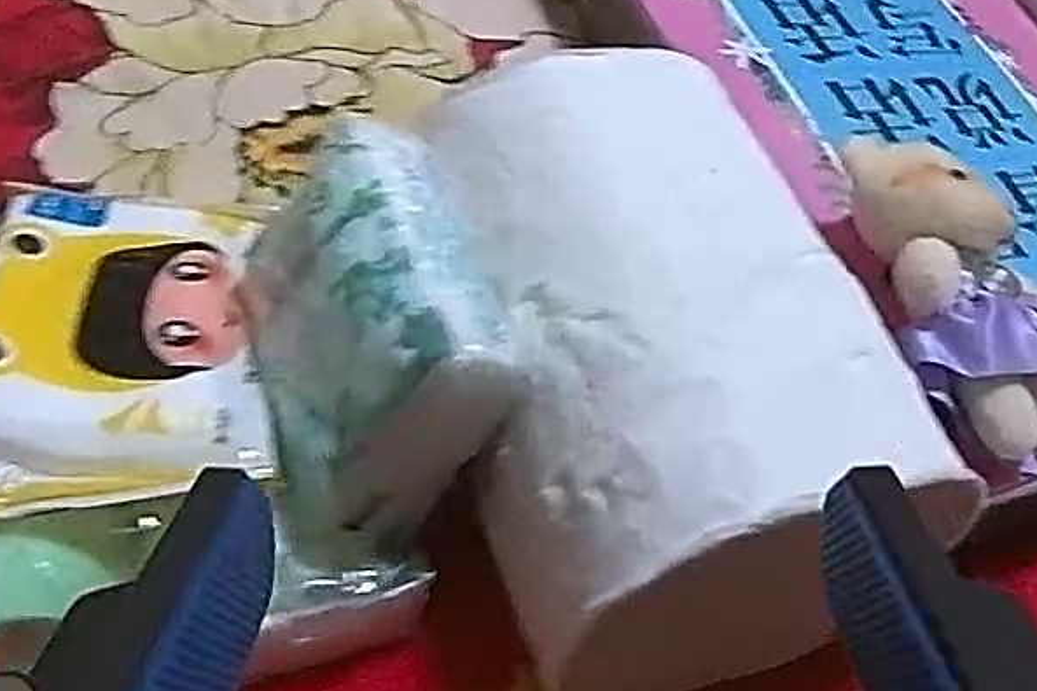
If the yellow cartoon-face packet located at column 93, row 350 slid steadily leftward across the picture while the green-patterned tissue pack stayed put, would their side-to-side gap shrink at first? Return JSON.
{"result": "no"}
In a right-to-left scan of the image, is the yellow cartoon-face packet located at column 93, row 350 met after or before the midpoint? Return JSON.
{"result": "after"}
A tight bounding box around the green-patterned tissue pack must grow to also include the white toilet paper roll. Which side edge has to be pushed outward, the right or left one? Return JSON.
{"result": "right"}
